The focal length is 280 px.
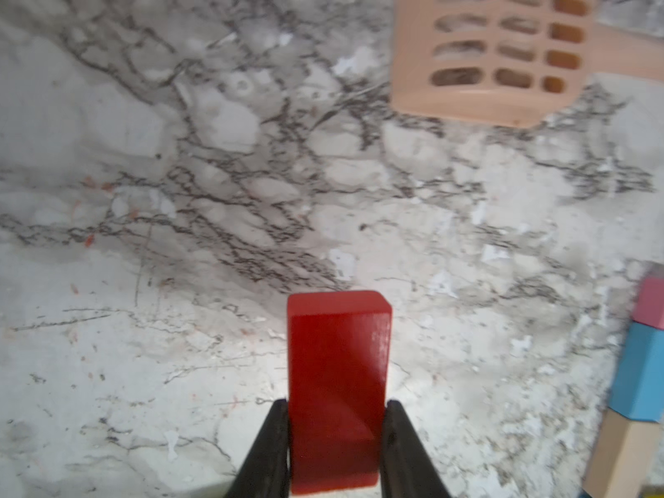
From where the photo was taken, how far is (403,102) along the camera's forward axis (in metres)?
0.135

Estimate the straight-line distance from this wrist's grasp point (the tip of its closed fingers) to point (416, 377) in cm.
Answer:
8.9

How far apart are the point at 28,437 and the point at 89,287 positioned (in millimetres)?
74

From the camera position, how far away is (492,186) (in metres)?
0.160

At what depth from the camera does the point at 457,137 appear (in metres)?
0.152

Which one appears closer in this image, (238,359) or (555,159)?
(238,359)

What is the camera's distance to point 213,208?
13.4 cm

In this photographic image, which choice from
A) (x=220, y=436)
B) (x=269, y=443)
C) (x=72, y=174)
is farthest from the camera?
(x=220, y=436)

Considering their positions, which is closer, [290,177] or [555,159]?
[290,177]

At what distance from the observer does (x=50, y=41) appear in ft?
0.377

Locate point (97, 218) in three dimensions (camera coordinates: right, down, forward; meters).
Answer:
(-0.105, -0.013, 0.125)

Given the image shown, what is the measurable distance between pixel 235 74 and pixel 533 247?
18.6cm

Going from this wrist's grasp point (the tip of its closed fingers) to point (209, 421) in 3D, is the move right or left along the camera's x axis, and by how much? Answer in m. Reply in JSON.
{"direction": "left", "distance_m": 0.064}

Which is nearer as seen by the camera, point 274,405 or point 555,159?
point 274,405

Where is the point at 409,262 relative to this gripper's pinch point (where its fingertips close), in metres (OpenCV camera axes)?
(0.044, -0.045, 0.061)

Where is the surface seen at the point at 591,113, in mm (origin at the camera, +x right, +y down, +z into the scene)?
(153, -75, 166)

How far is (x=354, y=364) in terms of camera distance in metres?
0.078

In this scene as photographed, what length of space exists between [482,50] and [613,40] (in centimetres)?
9.5

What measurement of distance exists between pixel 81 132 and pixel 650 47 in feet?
0.969

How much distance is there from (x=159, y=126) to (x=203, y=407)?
13.0 centimetres

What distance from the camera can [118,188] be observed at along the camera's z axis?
125 millimetres

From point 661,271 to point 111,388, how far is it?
1.118 ft

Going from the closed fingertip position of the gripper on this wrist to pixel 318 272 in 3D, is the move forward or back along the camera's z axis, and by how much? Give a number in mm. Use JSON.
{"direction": "forward", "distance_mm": 52}

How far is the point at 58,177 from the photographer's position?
0.121 meters

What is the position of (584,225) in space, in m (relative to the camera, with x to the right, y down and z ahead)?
(0.157, -0.014, 0.175)

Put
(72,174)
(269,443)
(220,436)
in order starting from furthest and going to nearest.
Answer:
(220,436), (72,174), (269,443)

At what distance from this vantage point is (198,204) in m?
0.132
